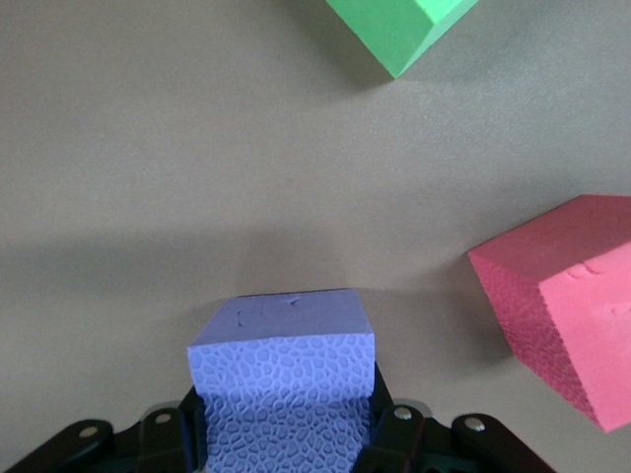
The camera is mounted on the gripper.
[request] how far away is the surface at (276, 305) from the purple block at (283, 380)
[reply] 4.3 centimeters.
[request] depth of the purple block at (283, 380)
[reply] 12.1 centimeters.
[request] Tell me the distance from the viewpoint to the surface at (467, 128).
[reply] 17.3 centimeters.
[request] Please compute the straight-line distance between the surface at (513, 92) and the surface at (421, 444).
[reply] 15.2 centimeters.
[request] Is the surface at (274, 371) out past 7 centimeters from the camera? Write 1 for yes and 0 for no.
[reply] 1
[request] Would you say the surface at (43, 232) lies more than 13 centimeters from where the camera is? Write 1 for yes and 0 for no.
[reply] 1
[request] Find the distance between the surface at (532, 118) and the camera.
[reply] 17.3 centimeters.
